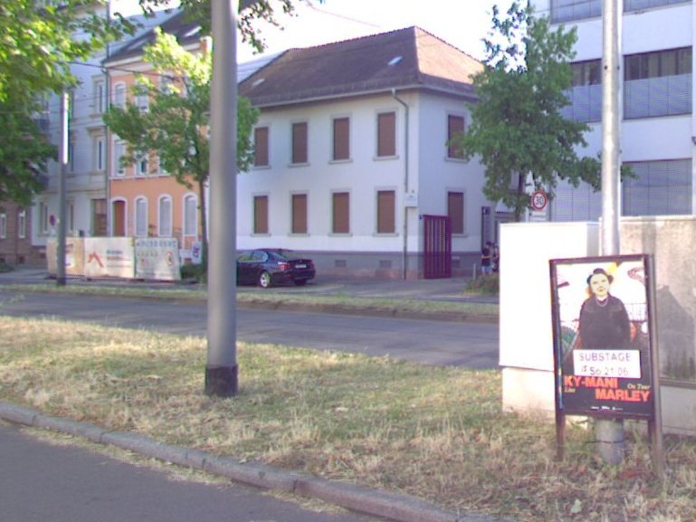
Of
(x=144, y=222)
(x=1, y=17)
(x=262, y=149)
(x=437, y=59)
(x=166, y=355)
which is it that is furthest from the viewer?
(x=144, y=222)

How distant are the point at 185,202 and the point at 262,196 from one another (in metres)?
6.55

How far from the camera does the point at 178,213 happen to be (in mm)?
50215

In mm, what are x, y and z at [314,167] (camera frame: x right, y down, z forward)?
(-1364, -4137, 42238)

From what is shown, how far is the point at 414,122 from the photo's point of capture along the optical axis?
124ft

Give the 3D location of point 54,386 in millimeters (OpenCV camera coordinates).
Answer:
(-2582, 1101, 8982)

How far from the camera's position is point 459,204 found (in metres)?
39.4

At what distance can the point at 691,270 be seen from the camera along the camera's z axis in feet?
18.3

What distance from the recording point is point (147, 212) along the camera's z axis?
52.5m

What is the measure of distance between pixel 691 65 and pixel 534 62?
18.4ft

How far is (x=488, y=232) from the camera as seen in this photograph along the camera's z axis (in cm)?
4072

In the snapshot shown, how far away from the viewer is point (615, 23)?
4.93 m

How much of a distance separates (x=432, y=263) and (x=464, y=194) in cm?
374

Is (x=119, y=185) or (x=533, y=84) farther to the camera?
(x=119, y=185)

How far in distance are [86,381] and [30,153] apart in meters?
47.4

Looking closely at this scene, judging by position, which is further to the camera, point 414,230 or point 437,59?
point 437,59

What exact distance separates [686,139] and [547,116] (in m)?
4.77

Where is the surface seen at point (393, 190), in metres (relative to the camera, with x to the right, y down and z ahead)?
(1.99, -2.90, 38.60)

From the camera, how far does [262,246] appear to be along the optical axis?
148 feet

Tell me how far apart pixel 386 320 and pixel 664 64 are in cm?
1628

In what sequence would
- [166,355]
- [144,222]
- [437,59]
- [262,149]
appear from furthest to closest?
1. [144,222]
2. [262,149]
3. [437,59]
4. [166,355]

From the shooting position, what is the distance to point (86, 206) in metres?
57.1

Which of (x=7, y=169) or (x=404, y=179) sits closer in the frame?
(x=404, y=179)
